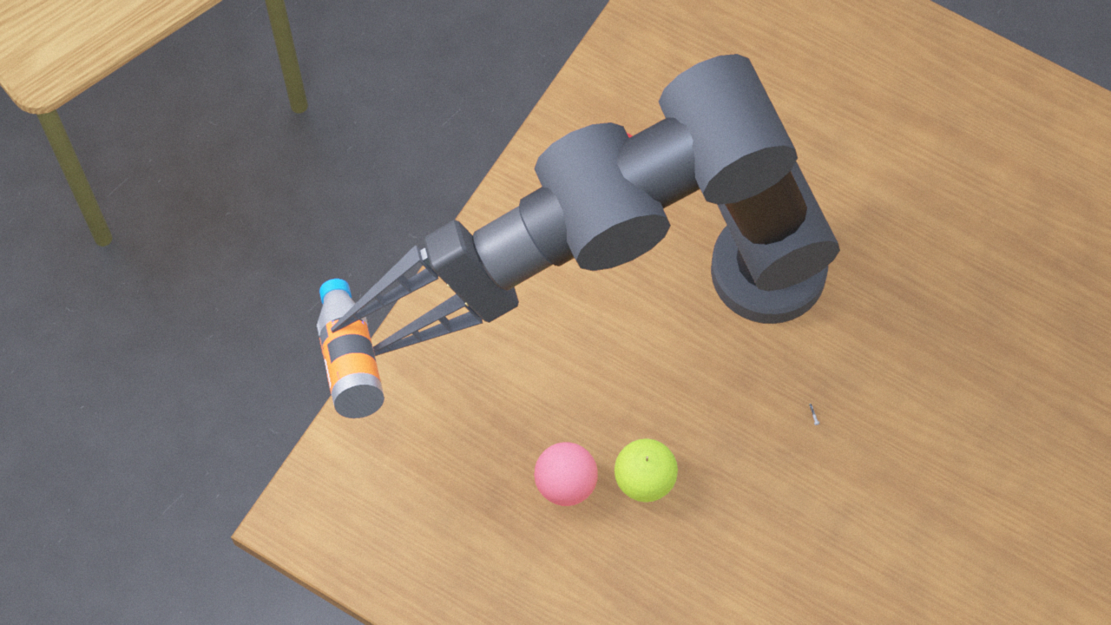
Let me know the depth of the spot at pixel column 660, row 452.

It's roughly 2.31 meters from the lens.

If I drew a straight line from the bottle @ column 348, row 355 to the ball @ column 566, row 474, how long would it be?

The distance is about 0.29 meters.

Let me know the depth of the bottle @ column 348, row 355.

I'd estimate 2.14 meters.

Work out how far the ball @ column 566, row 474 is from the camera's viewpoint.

I'd say 2.30 meters.

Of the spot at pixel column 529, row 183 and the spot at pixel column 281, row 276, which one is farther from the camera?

The spot at pixel column 281, row 276.

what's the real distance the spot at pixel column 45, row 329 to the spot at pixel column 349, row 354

Around 1.42 meters.

